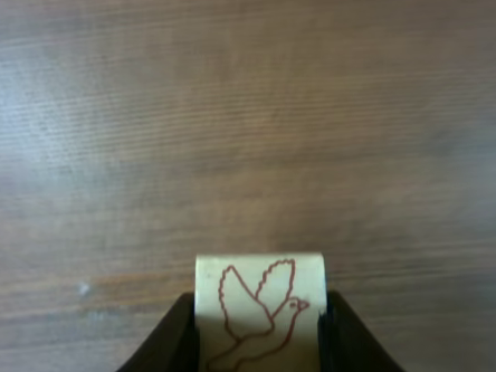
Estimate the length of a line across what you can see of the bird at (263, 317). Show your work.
Real size ≈ 1.7 cm
Edge pixels: (222, 311), (294, 323)
Apparent size = sqrt((294 - 222)^2 + (323 - 311)^2) = 73 px
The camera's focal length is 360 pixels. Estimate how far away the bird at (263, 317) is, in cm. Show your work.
Depth = focal length * real size / apparent size = 360 * 1.7 / 73 = 8.4 cm
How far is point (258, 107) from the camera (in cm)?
14.4
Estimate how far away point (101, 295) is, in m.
0.151
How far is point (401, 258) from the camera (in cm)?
15.3
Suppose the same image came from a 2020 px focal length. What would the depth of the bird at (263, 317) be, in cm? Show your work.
Depth = focal length * real size / apparent size = 2020 * 1.7 / 73 = 47.0 cm
